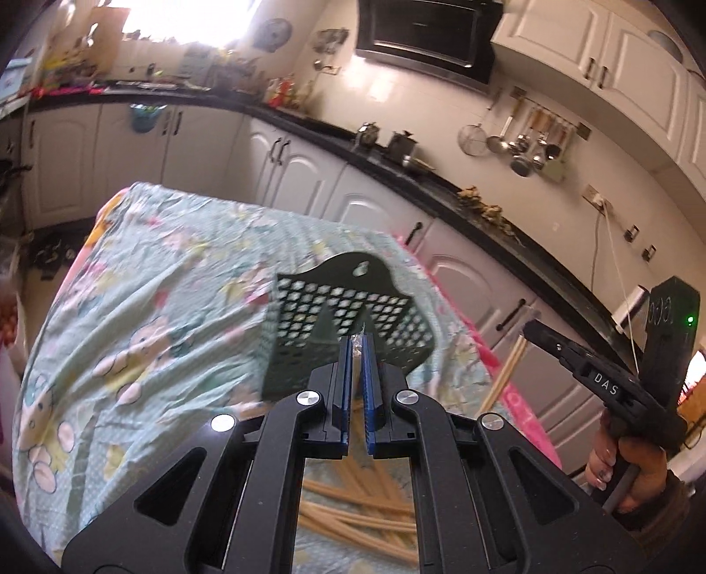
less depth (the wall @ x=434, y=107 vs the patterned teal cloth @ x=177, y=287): patterned teal cloth
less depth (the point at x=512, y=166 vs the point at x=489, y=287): point at x=489, y=287
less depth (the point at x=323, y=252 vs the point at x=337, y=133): point at x=323, y=252
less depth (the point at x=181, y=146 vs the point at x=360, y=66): point at x=181, y=146
